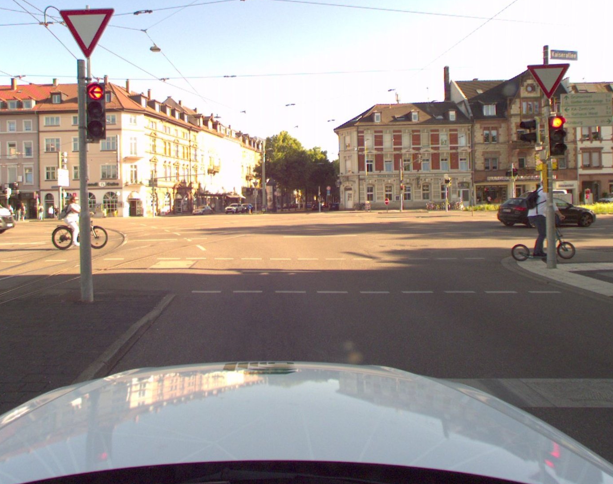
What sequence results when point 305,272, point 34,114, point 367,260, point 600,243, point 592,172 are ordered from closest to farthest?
point 305,272 → point 367,260 → point 600,243 → point 34,114 → point 592,172

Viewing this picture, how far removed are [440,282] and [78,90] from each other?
674 centimetres

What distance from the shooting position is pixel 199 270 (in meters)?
8.80

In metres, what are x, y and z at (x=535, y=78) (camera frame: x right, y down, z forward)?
(4.64, -3.35, 9.24)

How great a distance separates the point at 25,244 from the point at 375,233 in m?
13.4

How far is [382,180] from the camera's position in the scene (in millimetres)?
58601

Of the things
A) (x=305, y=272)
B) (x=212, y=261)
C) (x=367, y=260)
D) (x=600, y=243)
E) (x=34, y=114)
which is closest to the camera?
(x=305, y=272)

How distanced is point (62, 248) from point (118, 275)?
22.0 ft

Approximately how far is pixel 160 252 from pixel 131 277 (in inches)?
156

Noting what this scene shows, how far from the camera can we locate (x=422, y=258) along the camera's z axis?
11194mm

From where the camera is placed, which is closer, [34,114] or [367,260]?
[367,260]

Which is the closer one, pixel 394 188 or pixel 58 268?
pixel 58 268

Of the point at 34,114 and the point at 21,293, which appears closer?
the point at 21,293

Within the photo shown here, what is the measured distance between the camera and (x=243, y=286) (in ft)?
24.6

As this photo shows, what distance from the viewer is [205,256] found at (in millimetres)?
10955

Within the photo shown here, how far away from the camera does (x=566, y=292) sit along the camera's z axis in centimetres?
753

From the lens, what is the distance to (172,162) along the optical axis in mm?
64998

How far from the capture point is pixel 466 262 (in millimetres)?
10634

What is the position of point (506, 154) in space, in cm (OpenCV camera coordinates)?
(2604, -1166, 6002)

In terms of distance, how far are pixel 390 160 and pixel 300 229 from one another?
136 ft

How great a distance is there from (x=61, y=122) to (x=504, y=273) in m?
59.6

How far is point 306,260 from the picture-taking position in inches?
416

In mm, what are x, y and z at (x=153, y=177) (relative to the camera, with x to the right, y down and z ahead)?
(-20776, -8629, 55773)
